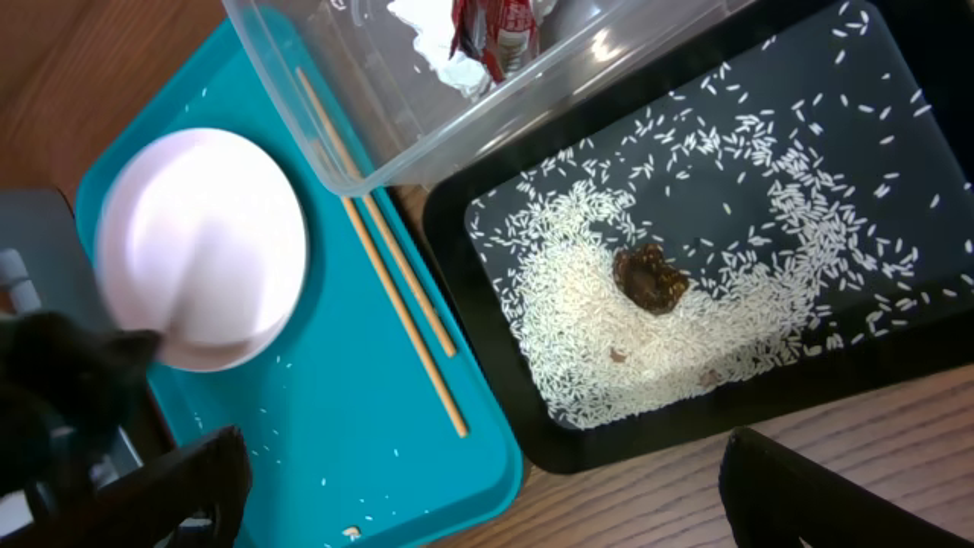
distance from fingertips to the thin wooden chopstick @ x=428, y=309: 9.8 inches
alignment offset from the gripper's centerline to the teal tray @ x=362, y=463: Left 3.7 inches, down 8.8 inches
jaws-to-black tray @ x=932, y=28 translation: Right 8.2 inches, up 3.1 inches, forward 7.3 inches
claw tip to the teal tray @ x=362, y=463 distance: 12.7 inches
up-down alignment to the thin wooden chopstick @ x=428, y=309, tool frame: Down 3.7 inches
